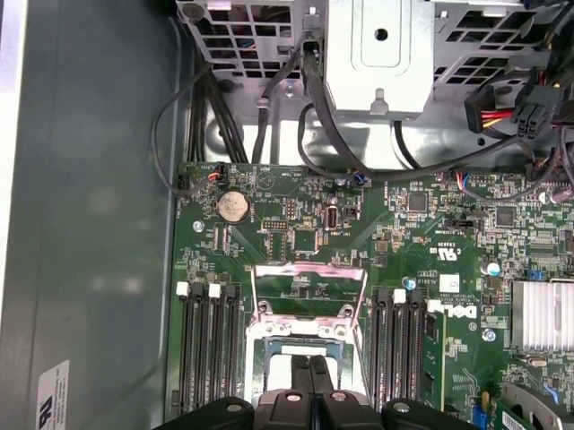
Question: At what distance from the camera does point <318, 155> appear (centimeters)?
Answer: 25.4 centimeters

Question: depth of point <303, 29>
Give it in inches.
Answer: 7.4 inches

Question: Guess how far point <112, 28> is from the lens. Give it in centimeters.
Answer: 15.8 centimeters

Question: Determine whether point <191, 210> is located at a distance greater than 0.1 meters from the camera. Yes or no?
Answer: yes

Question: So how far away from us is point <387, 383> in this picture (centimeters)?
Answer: 22.8 centimeters

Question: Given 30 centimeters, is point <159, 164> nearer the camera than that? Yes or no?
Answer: yes

